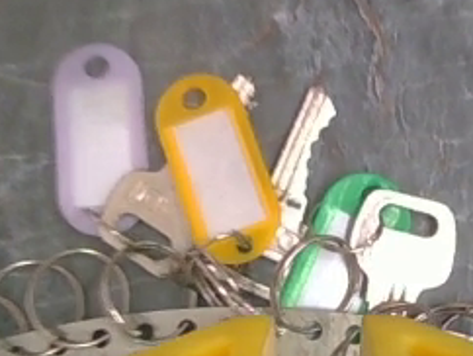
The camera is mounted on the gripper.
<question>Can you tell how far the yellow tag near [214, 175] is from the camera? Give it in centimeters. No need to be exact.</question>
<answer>19 centimeters, roughly.</answer>
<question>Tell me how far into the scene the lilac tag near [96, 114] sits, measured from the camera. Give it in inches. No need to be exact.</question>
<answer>8 inches from the camera.</answer>
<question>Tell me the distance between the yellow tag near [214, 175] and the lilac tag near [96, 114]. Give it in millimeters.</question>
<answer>About 35 millimeters.</answer>
